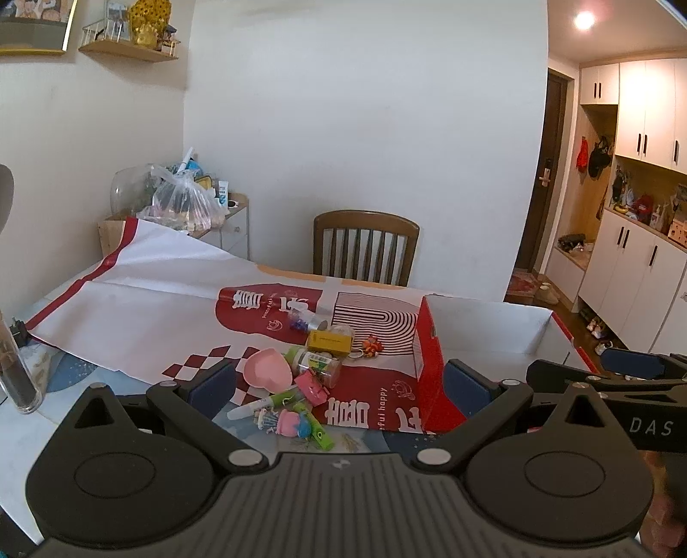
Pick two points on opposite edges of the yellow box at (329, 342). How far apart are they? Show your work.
Actual size ≈ 7.2 cm
Edges: (308, 338), (351, 347)
Size in pixels = √((351 - 308)² + (347 - 338)²) = 44 px
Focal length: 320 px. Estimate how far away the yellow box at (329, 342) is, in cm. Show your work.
Distance = focal length · actual size / size in pixels = 320 · 7.2 / 44 = 52.4 cm
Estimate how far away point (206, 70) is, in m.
1.117
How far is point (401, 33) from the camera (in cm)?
100.0
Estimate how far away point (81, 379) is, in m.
0.397
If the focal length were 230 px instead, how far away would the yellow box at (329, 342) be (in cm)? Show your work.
Distance = focal length · actual size / size in pixels = 230 · 7.2 / 44 = 37.6 cm
